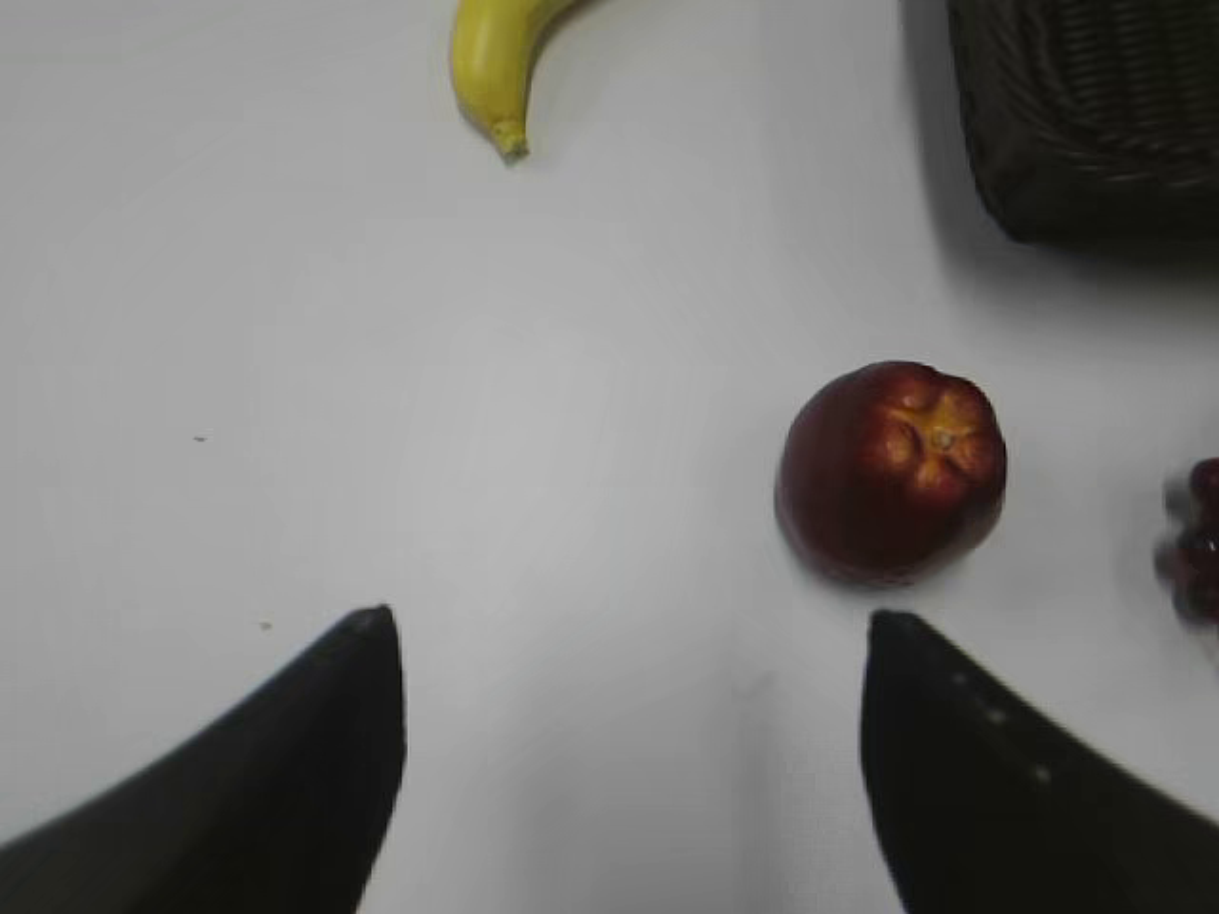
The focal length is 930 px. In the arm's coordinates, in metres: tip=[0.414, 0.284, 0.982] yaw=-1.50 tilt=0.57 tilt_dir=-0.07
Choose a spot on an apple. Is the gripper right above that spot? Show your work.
Apple: pixel (890, 484)
Where the gripper would land: (567, 646)
Error right in the picture ≈ 0.094 m
Error up in the picture ≈ 0.050 m
Picture right, in the arm's axes = (cos(yaw), sin(yaw)) = (cos(-1.50), sin(-1.50)) = (0.071, -0.997)
Picture up, in the arm's axes = (-sin(yaw), cos(yaw)) = (0.997, 0.071)
Move = error right × picture right + error up × picture up = 0.094 × (0.071, -0.997) + 0.050 × (0.997, 0.071) = (0.057, -0.090) m
Target = tip + move = (0.414, 0.284) + (0.057, -0.090) = (0.471, 0.194) m
Distance to move = √(0.057² + (-0.090)²) = 0.107 m
Lined up (within 0.02 m)? 0.107 ≥ 0.02, so no
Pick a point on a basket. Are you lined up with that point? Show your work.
Basket: pixel (1035, 71)
Where the gripper would land: (567, 646)
Error right in the picture ≈ 0.137 m
Error up in the picture ≈ 0.177 m
Picture right, in the arm's axes = (cos(yaw), sin(yaw)) = (cos(-1.50), sin(-1.50)) = (0.071, -0.997)
Picture up, in the arm's axes = (-sin(yaw), cos(yaw)) = (0.997, 0.071)
Move = error right × picture right + error up × picture up = 0.137 × (0.071, -0.997) + 0.177 × (0.997, 0.071) = (0.186, -0.124) m
Target = tip + move = (0.414, 0.284) + (0.186, -0.124) = (0.600, 0.160) m
Distance to move = √(0.186² + (-0.124)²) = 0.224 m
Lined up (within 0.02 m)? 0.224 ≥ 0.02, so no
